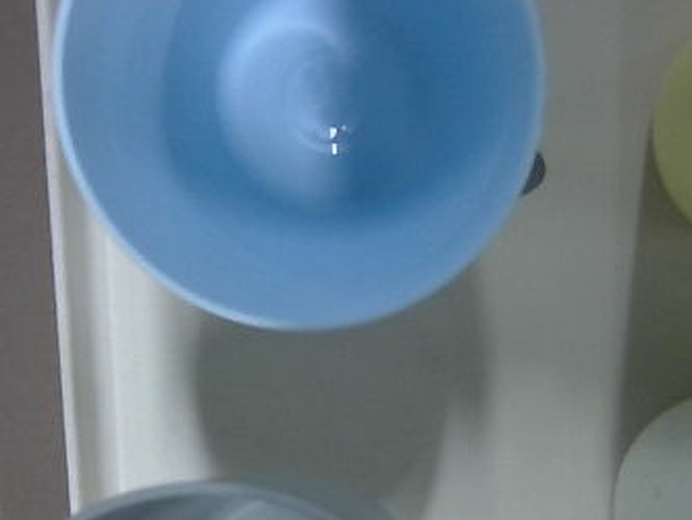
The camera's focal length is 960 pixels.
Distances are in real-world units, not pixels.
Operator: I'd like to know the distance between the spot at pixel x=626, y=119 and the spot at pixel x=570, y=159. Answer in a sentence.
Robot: The 3D distance between the spot at pixel x=626, y=119 and the spot at pixel x=570, y=159 comes to 1.6 centimetres.
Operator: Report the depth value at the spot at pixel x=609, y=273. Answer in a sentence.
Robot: The depth at the spot at pixel x=609, y=273 is 23.4 centimetres.
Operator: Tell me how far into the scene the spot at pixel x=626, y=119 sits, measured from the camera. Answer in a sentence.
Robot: In camera coordinates, the spot at pixel x=626, y=119 has a depth of 23.0 centimetres.
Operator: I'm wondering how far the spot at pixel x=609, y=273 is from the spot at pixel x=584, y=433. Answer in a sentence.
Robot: The spot at pixel x=584, y=433 and the spot at pixel x=609, y=273 are 4.1 centimetres apart.
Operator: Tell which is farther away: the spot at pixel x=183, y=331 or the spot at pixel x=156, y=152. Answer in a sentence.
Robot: Out of the spot at pixel x=183, y=331 and the spot at pixel x=156, y=152, the one further from the camera is the spot at pixel x=183, y=331.
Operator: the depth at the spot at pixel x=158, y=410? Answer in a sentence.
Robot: The depth at the spot at pixel x=158, y=410 is 24.5 centimetres.
